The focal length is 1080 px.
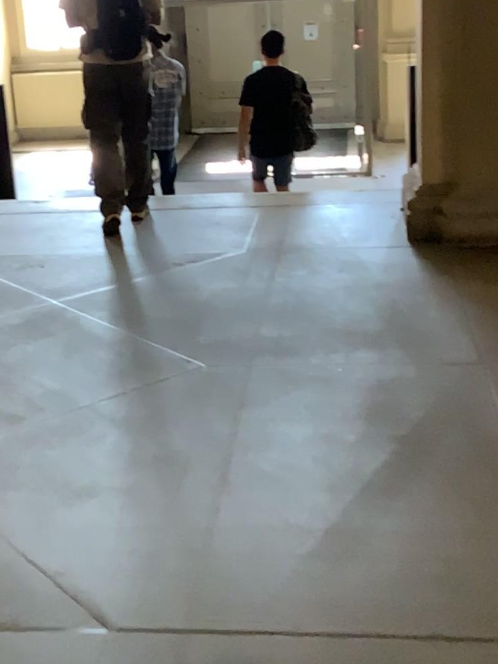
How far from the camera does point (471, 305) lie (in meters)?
4.63

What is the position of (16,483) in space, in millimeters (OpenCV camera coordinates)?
(-693, 451, 3251)

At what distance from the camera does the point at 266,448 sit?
3.40m

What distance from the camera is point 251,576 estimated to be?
2725 mm

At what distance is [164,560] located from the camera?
2809mm

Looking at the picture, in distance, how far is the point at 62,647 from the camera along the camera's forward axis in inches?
98.2

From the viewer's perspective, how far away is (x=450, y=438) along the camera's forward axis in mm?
3408

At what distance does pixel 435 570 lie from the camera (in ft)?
8.92

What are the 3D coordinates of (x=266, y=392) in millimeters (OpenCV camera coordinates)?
(62, 208, 3819)

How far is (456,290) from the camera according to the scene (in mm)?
4830

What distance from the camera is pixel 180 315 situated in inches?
183
